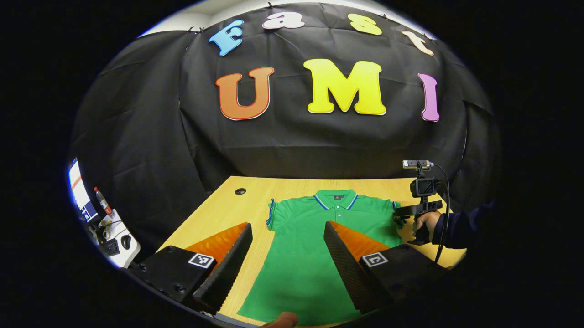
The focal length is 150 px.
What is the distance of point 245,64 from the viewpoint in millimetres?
542

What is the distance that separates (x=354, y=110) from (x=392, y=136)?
8.83 inches

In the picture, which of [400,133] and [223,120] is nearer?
[400,133]

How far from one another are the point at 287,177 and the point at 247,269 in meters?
0.526

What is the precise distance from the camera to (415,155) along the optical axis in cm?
51.3

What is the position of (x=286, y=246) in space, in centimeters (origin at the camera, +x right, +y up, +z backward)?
(-1.3, -25.3, -35.1)

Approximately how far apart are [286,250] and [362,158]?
1.736 ft

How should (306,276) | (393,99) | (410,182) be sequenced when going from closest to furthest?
(306,276) < (393,99) < (410,182)

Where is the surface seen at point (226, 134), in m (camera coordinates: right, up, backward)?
(-0.337, 0.196, -0.702)

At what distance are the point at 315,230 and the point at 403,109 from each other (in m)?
0.669

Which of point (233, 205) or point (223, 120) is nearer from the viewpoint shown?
point (233, 205)

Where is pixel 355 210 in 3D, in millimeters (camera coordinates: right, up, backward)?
(223, -173, -450)

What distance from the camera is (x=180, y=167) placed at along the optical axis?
2.138 feet

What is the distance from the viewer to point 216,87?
23.72 inches

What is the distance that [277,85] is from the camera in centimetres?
57.1

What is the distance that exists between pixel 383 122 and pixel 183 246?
938 mm

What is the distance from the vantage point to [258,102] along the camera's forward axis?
2.018 ft

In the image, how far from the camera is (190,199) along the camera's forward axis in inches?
28.59

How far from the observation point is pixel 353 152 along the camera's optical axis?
0.606 metres

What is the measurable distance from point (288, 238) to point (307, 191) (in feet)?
0.881

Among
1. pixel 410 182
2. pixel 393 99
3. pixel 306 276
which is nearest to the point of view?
pixel 306 276

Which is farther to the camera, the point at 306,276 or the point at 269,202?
the point at 269,202

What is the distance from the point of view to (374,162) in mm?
601
